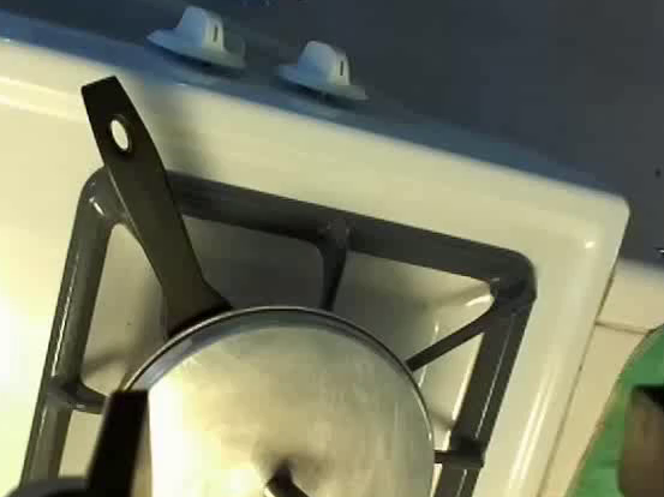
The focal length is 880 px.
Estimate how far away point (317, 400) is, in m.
0.388
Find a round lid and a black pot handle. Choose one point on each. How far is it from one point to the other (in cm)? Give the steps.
Round lid: at (287, 457), depth ≈ 38.9 cm
Black pot handle: at (132, 163), depth ≈ 35.8 cm
Gap in the image plane ≈ 14.1 cm
Depth gap = 38.9 - 35.8 = 3.1 cm
Distance = sqrt(gap in the image plane^2 + depth gap^2) = sqrt(14.1^2 + 3.1^2) = 14.4 cm
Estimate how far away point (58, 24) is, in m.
0.456
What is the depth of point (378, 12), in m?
1.458
